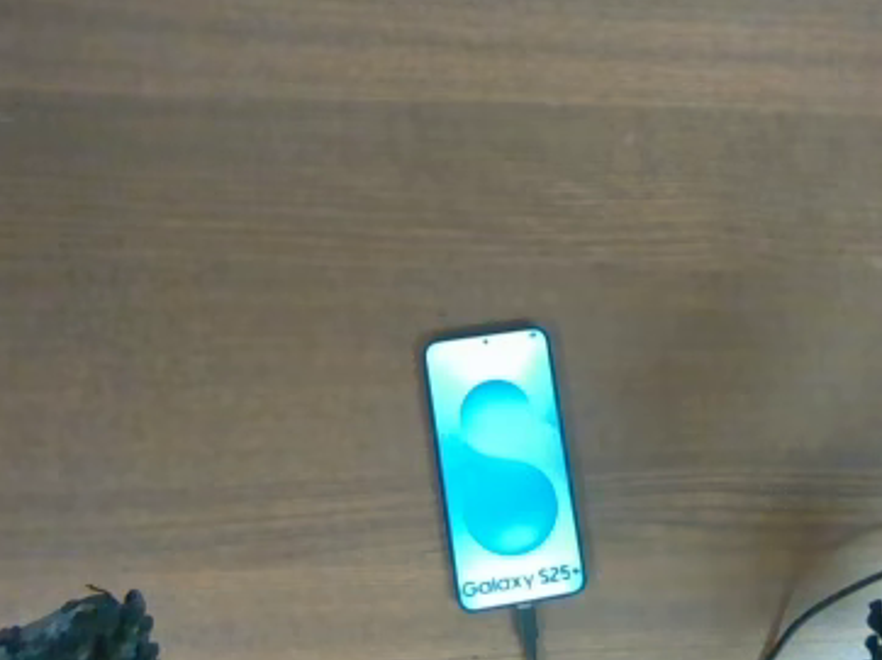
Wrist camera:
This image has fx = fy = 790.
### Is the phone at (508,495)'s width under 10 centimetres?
yes

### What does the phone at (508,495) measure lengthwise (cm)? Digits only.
15.8

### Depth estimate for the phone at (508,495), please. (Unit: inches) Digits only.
18.2

